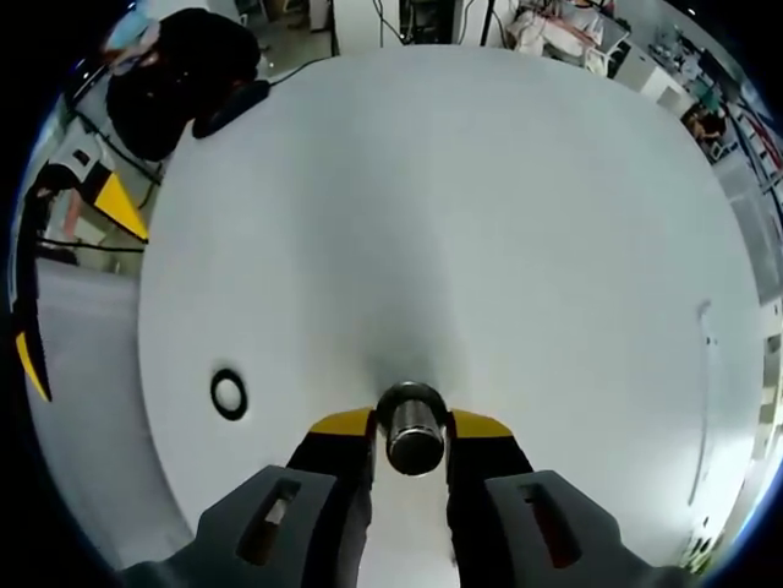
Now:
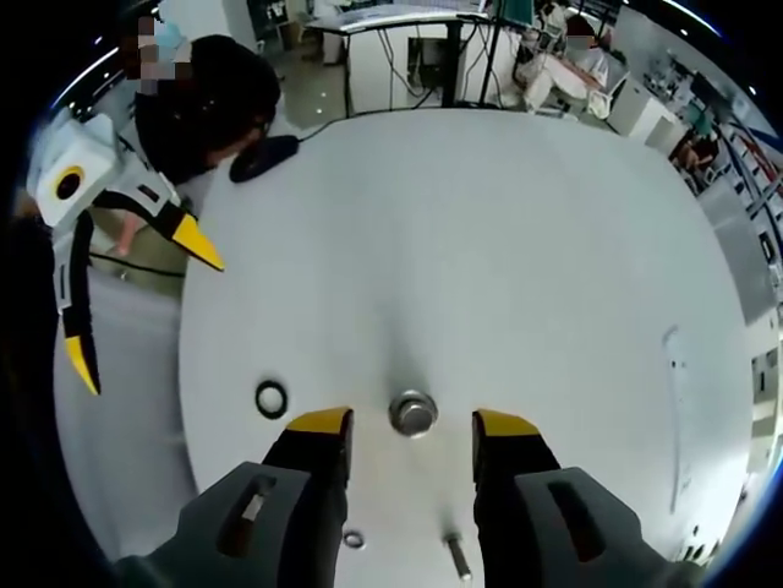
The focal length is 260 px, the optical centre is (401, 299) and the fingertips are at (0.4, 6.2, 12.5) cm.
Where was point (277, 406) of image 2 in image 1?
[237, 402]
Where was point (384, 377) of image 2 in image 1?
[373, 368]
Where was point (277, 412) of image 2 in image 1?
[237, 409]
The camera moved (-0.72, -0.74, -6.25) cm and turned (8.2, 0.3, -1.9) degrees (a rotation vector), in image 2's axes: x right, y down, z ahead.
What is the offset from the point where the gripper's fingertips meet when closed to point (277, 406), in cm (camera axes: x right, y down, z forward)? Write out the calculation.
Same point in image 1: (237, 402)
Lens distortion: too large to triangulate
Depth ≈ 19.2 cm
Right of the camera ≈ -10.7 cm
Down from the camera ≈ 9.2 cm
Offset = (right, down, depth) − fingertips = (-10.7, 9.2, 19.2) − (0.4, 6.2, 12.5) = (-11.1, 3.0, 6.7) cm
Would the fingertips close on that exact spot? no
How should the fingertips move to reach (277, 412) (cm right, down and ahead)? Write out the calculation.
Same point in image 1: (237, 409)
Lens distortion: too large to triangulate
Depth ≈ 19.0 cm
Right of the camera ≈ -10.7 cm
Down from the camera ≈ 9.7 cm
Offset = (right, down, depth) − fingertips = (-10.7, 9.7, 19.0) − (0.4, 6.2, 12.5) = (-11.1, 3.5, 6.5) cm
Would the fingertips close on that exact spot? no
